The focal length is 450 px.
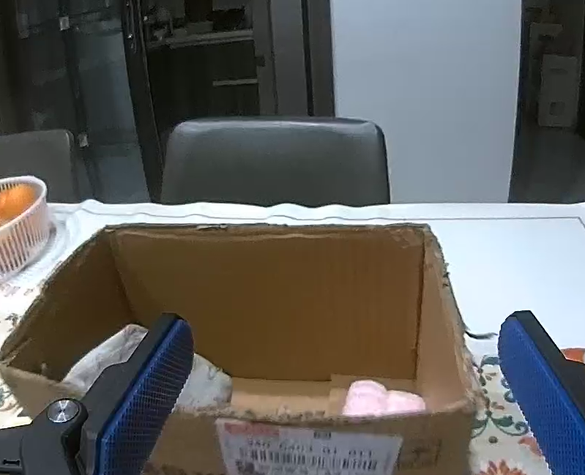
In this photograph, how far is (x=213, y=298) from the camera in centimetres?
32.3

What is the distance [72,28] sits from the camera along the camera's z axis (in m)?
1.529

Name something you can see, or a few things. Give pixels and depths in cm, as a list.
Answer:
- pink fluffy roll (381, 398): 27.0 cm

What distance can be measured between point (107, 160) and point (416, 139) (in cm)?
126.8

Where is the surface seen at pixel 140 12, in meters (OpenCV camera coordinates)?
(-0.582, -0.808, 1.452)

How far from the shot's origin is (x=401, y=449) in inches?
6.53

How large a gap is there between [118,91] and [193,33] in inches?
80.31

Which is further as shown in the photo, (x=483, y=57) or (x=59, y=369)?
(x=483, y=57)

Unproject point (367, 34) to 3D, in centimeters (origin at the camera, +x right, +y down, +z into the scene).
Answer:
(21.6, -60.9, 124.5)

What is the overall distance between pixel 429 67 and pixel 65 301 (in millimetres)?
1266

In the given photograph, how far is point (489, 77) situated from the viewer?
1.229m

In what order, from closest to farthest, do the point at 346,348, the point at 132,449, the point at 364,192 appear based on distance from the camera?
1. the point at 132,449
2. the point at 346,348
3. the point at 364,192

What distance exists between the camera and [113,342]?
9.63 inches

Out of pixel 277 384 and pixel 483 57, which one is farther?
pixel 483 57

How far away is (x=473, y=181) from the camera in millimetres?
1414

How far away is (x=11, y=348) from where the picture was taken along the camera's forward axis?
0.673 feet

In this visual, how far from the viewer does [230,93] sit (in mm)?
3320

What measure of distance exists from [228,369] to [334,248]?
15.0 cm
